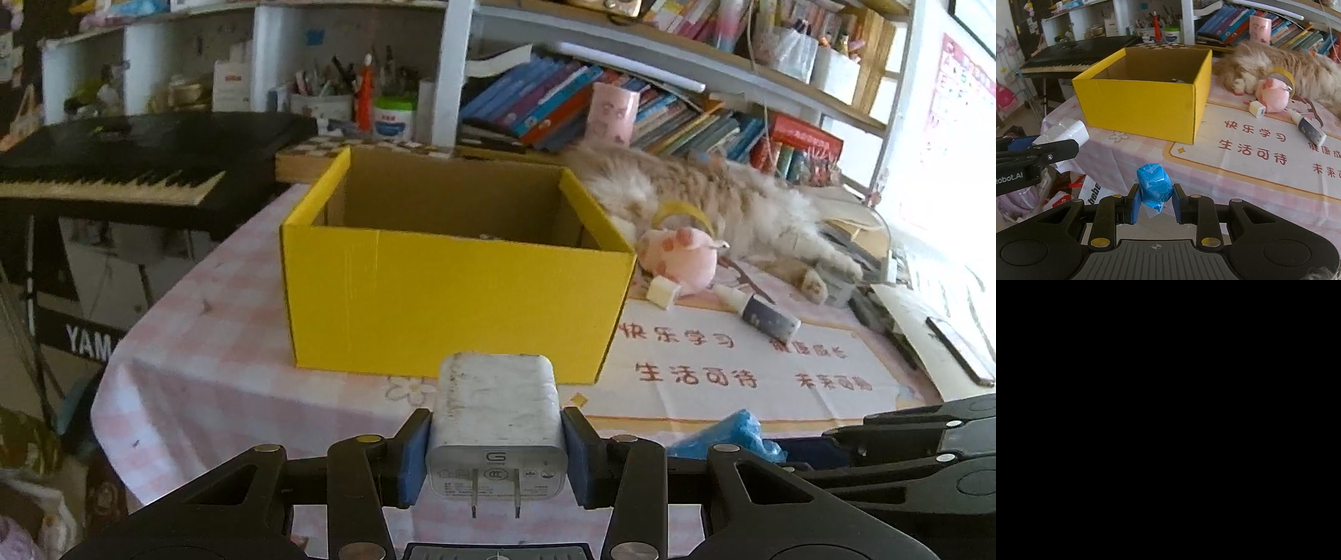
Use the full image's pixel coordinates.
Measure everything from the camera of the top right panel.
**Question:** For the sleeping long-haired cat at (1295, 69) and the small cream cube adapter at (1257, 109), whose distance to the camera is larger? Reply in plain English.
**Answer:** Comparing how far the sleeping long-haired cat at (1295, 69) and the small cream cube adapter at (1257, 109) are from the camera, the farther is the sleeping long-haired cat.

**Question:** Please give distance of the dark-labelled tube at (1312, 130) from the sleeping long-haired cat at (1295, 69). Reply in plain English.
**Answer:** The distance separating the dark-labelled tube at (1312, 130) and the sleeping long-haired cat at (1295, 69) is roughly 24.2cm.

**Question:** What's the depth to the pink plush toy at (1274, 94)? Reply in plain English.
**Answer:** The photo places the pink plush toy at (1274, 94) at a depth of 37.1cm.

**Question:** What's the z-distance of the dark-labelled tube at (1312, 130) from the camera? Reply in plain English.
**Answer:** The depth at the dark-labelled tube at (1312, 130) is 31.6cm.

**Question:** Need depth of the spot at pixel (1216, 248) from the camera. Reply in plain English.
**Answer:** In camera coordinates, the spot at pixel (1216, 248) has a depth of 5.4cm.

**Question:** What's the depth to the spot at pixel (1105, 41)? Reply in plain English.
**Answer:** The distance from the camera to the spot at pixel (1105, 41) is 85.5cm.

